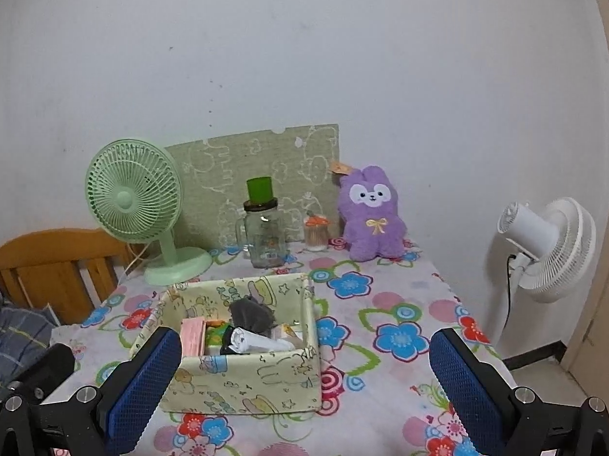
> Length of the straight line joining the white roll seen at (257,340) and the pale yellow fabric basket seen at (248,381), in cm? Reply in plain English.
About 4.4 centimetres, straight-line.
> Length of the straight line joining the small toothpick jar seen at (315,232) and the green desk fan seen at (136,208), in cm? Reply in plain English.
About 38.3 centimetres, straight-line.
> Length of the straight line joining the purple plush bunny seen at (372,217) and the pink pack seen at (193,336), in cm? Reply in plain English.
About 42.7 centimetres, straight-line.
> Length of the straight line joining the green lid seen at (260,191) and the white floor fan seen at (545,246), in cm? Reply in plain English.
About 69.4 centimetres, straight-line.
> How broad is the purple plush bunny, in cm? Reply in plain English.
About 12.2 centimetres, judging by the image.
> Checking: how far is the green desk fan seen at (136,208) from my camera right now, in cm? Reply in plain English.
49.6 centimetres, roughly.
